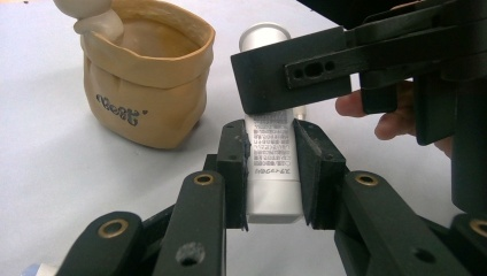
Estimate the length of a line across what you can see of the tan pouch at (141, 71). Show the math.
Physical size ≈ 7.3 cm
Edges: (84, 62), (206, 82)
Size in pixels = sqrt((206 - 84)^2 + (82 - 62)^2) = 124 px
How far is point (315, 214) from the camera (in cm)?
7.6
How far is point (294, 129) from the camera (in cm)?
9.1
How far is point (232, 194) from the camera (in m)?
0.077
